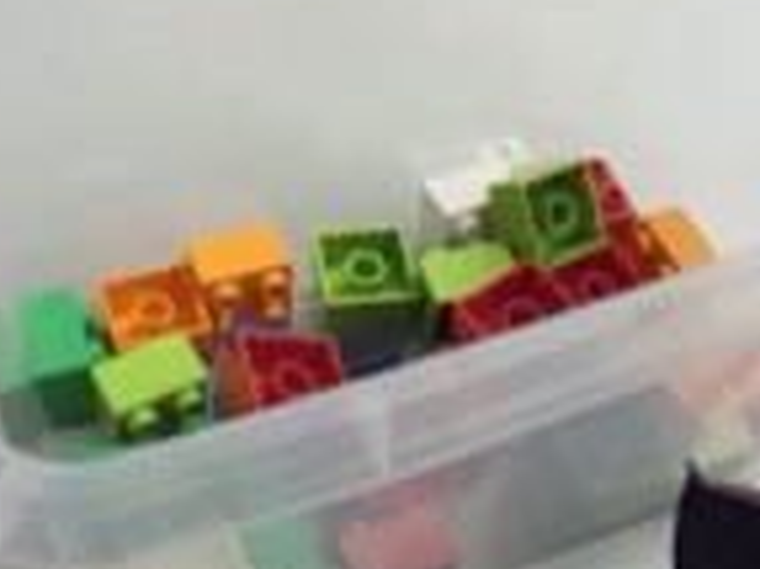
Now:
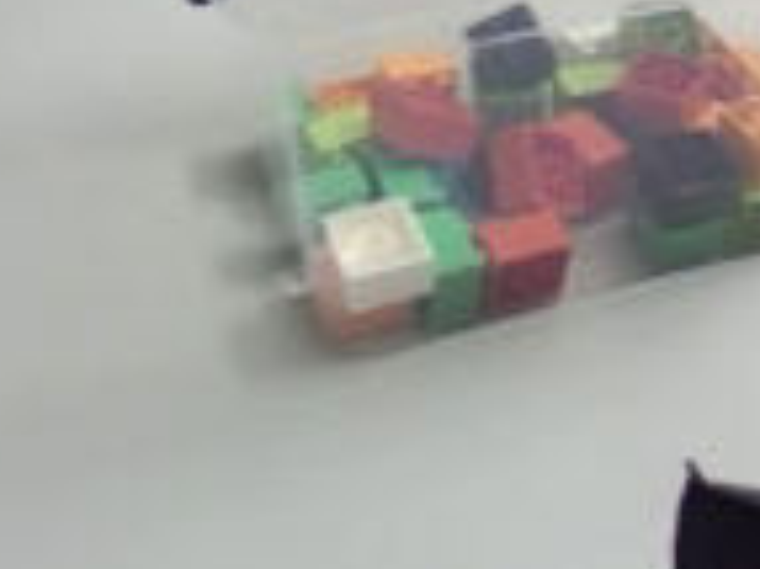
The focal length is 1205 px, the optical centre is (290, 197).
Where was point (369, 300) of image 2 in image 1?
out of view
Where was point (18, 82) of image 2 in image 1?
out of view
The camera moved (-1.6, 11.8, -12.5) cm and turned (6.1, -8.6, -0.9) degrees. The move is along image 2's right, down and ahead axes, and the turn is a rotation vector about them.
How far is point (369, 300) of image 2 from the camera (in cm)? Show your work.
Match in image 1: out of view, so can't triangulate
Depth by eye ~ 42.2 cm
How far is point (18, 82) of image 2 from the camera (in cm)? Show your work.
Match in image 1: out of view, so can't triangulate
Depth by eye ~ 58.6 cm
